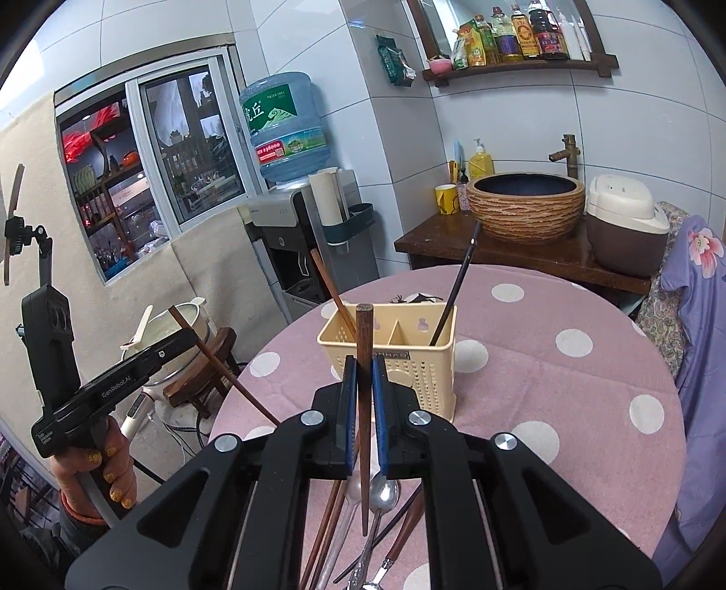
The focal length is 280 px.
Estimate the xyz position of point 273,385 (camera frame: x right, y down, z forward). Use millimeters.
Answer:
(-163, 167, 467)

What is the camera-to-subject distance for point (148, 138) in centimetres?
65.9

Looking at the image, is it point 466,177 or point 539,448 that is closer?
point 539,448

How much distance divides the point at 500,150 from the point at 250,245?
1.060 meters

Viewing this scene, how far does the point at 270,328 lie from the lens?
1.184 meters

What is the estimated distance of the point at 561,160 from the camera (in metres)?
0.737

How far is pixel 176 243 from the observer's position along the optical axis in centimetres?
83.1

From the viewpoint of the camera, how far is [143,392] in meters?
0.517

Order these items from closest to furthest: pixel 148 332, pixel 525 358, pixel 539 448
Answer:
pixel 539 448 → pixel 525 358 → pixel 148 332

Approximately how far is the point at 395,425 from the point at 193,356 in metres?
0.679

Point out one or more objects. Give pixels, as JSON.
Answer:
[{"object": "caddy", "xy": [390, 359]}]

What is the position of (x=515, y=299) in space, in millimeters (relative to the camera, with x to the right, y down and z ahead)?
(298, 13, 493)

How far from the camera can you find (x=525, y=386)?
0.329 metres

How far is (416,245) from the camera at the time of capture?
849 millimetres

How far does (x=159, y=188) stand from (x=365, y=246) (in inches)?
32.42

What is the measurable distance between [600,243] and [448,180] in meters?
0.768

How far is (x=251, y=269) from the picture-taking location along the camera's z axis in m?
1.071

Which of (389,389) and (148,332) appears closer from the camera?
(389,389)
